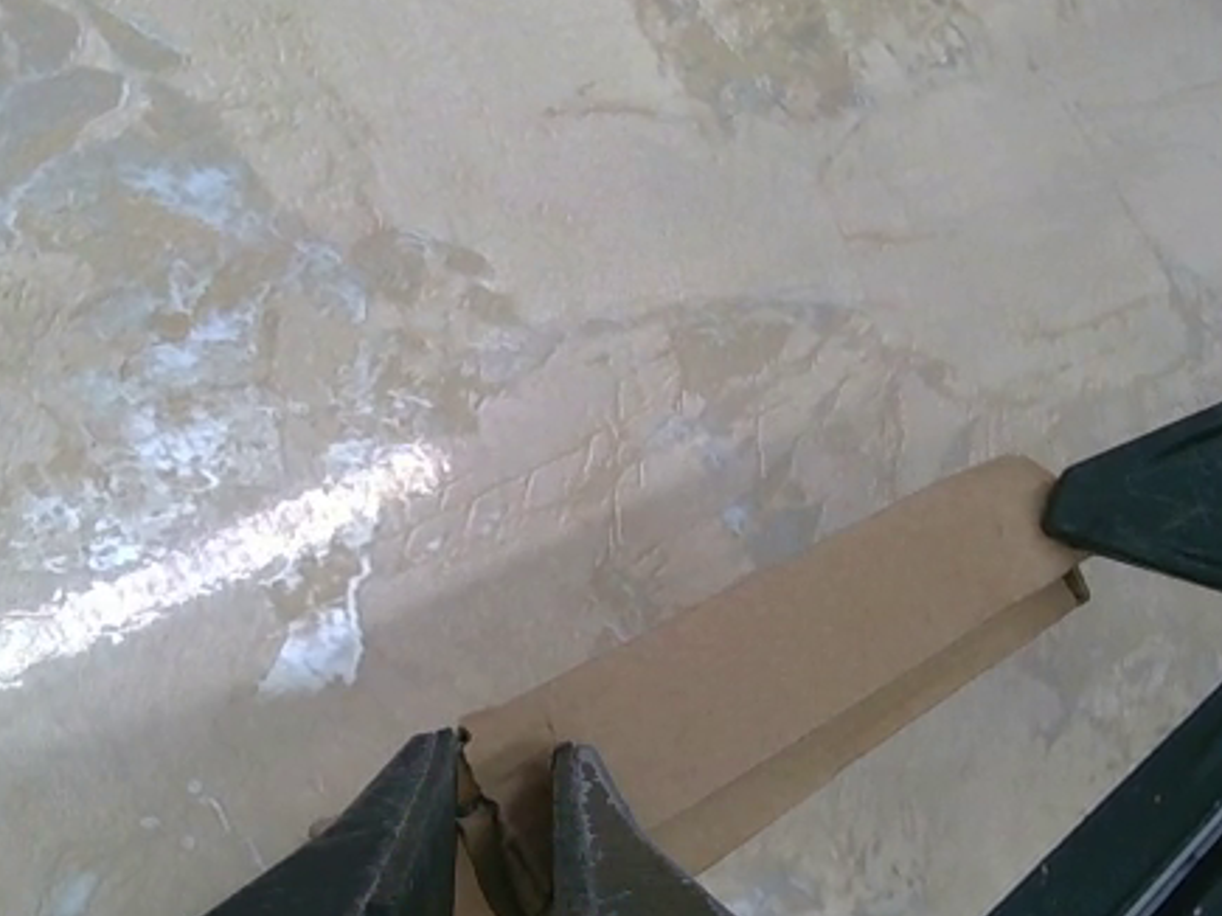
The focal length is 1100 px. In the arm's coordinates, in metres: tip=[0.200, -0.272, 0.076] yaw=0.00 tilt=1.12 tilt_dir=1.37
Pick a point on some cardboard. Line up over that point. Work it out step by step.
Cardboard: pixel (734, 706)
Where the gripper would land: (502, 768)
Offset right in the picture ~ 0.035 m
Offset up in the picture ~ 0.010 m
Picture right, in the arm's axes = (cos(yaw), sin(yaw)) = (cos(0.00), sin(0.00)) = (1.000, 0.000)
Picture up, in the arm's axes = (-sin(yaw), cos(yaw)) = (0.000, 1.000)
Move = offset right * picture right + offset up * picture up = 0.035 * (1.000, 0.000) + 0.010 * (0.000, 1.000) = (0.035, 0.010) m
Target = tip + move = (0.200, -0.272) + (0.035, 0.010) = (0.235, -0.262) m
Distance to move = sqrt(0.035**2 + 0.010**2) = 0.036 m
Lined up already (within 0.02 m)? 0.036 >= 0.02, so no
